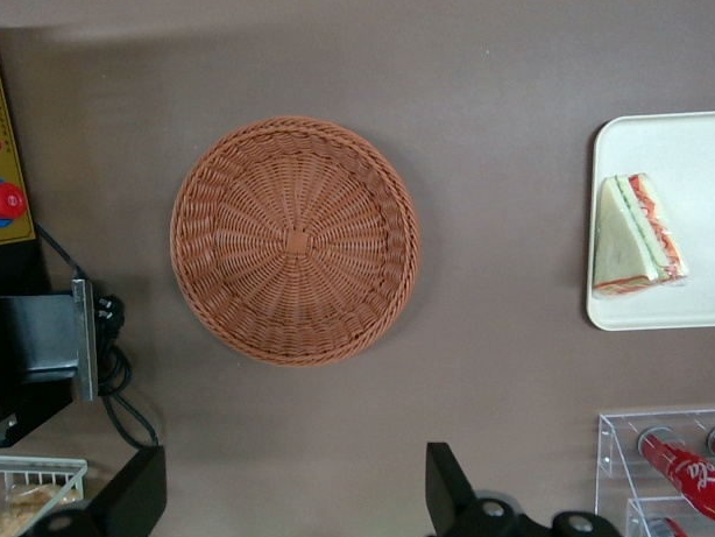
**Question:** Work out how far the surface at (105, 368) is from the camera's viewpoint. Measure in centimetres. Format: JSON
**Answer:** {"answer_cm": 61.4}

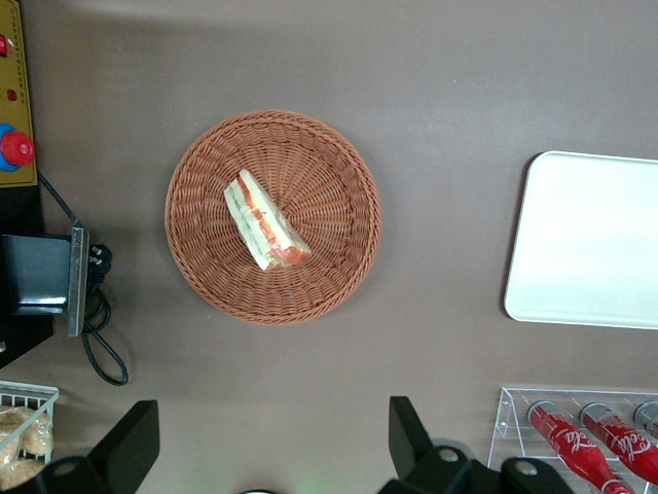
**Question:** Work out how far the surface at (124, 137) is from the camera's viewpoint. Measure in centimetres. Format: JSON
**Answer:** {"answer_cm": 56.5}

